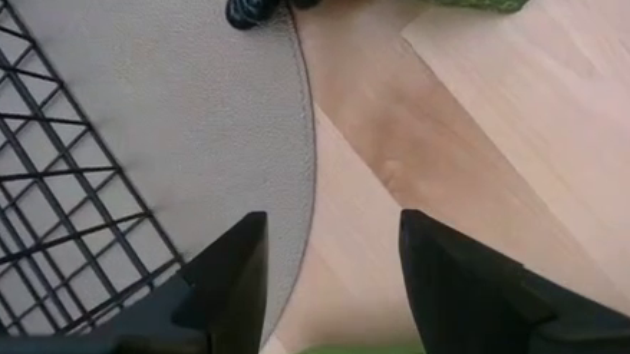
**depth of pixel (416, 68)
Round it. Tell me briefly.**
Depth: 20 centimeters.

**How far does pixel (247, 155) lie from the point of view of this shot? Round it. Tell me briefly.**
About 23 centimeters.

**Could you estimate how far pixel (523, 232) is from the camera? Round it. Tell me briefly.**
Depth: 20 centimeters.

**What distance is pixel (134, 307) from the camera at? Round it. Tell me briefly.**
Depth: 6 centimeters.

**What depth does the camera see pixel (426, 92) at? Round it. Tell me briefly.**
Maybe 20 centimeters.

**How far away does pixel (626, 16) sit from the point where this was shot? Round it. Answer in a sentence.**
It's about 18 centimeters away.

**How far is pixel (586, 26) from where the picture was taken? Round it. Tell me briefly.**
Roughly 19 centimeters.

